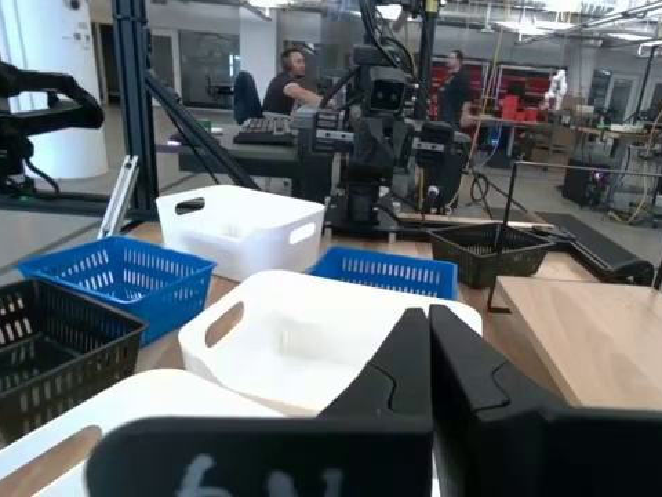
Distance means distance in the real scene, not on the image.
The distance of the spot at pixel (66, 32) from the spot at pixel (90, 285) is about 364cm.
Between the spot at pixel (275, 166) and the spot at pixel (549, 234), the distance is 75cm.
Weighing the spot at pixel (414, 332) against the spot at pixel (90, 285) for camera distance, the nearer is the spot at pixel (414, 332).
